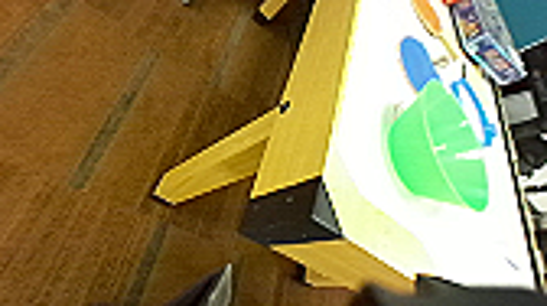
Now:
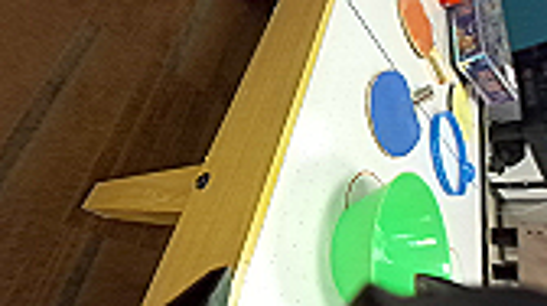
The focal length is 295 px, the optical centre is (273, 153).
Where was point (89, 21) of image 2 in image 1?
[151, 48]
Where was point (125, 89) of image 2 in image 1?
[180, 101]
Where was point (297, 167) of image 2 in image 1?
[357, 82]
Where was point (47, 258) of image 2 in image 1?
[125, 240]
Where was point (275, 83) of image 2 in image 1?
[330, 35]
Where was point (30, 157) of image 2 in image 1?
[111, 154]
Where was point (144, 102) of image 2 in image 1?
[196, 112]
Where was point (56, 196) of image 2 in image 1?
[131, 187]
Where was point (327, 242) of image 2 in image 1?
[385, 138]
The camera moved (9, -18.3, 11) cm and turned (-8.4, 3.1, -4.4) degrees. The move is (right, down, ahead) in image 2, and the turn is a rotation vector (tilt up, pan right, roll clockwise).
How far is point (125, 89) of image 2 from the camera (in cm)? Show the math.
Same point in image 1: (180, 101)
Lens distortion: small
With the camera's turn undone = (180, 101) rotated by (8.4, -3.1, 4.4) degrees = (164, 45)
Shift in y = 45 − 89 = -44 px
Pixels from centre = 45 − 153 = -108 px
Depth = (focal length × move down − pixels from centre × move ahead) ÷ shift = (295 × (-18.3) − (-108) × 11) ÷ (-44) = (-5398.5 − (-1188)) ÷ (-44) = -4210.5 ÷ (-44) = 95.7 cm
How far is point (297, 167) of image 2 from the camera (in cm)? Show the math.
Same point in image 1: (357, 82)
Lens distortion: small
With the camera's turn undone = (357, 82) rotated by (8.4, -3.1, 4.4) degrees = (350, 42)
Shift in y = 42 − 167 = -125 px
Pixels from centre = 42 − 153 = -111 px
Depth = (focal length × move down − pixels from centre × move ahead) ÷ shift = (295 × (-18.3) − (-111) × 11) ÷ (-125) = (-5398.5 − (-1221)) ÷ (-125) = -4177.5 ÷ (-125) = 33.4 cm
